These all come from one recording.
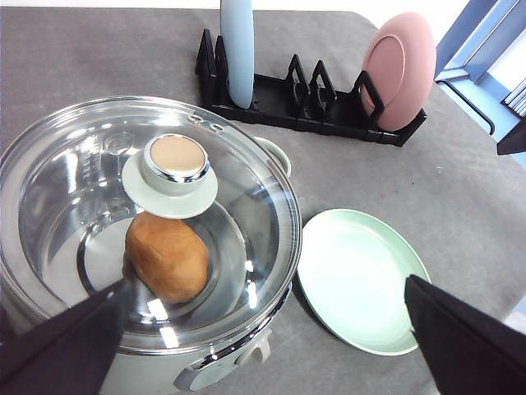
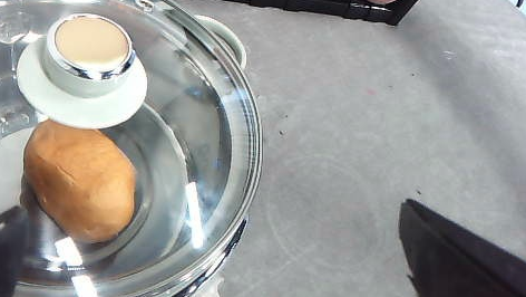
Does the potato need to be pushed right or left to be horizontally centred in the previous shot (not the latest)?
right
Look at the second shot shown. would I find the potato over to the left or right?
left
